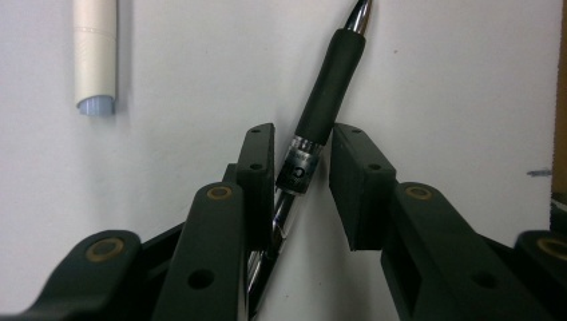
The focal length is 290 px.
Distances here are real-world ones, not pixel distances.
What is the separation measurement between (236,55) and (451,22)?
0.078 metres

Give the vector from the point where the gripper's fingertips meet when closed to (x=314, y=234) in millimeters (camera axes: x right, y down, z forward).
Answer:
(3, 28, 6)

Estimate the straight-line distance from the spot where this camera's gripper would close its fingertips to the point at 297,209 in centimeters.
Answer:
1.8

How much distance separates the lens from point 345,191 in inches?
3.35

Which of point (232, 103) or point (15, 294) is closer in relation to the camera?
point (232, 103)

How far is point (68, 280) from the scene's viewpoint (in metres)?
0.049

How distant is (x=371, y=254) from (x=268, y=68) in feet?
0.273

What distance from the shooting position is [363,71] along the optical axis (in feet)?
0.348

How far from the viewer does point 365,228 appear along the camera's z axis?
0.078m

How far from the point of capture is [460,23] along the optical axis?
10.1cm

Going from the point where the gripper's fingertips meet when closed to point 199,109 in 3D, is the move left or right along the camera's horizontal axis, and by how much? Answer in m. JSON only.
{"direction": "left", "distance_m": 0.042}

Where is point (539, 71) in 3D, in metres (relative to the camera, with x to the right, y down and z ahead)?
(0.090, -0.031, 0.101)

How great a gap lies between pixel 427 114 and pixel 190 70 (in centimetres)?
9.0

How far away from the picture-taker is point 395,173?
0.074m

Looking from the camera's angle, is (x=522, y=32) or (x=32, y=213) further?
(x=32, y=213)

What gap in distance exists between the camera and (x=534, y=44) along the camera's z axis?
0.100 metres

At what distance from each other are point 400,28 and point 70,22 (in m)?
0.125

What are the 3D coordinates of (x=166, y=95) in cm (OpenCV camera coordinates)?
(-4.6, -2.6, 11.4)

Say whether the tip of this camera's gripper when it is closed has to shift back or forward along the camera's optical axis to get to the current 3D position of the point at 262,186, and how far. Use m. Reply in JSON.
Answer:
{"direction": "back", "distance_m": 0.036}

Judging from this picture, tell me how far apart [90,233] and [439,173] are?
0.147 metres

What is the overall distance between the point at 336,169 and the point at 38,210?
130mm

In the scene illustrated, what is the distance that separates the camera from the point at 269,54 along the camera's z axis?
0.108 m

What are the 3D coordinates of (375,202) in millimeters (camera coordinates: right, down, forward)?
(24, 11, 75)

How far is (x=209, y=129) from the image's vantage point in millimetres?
114
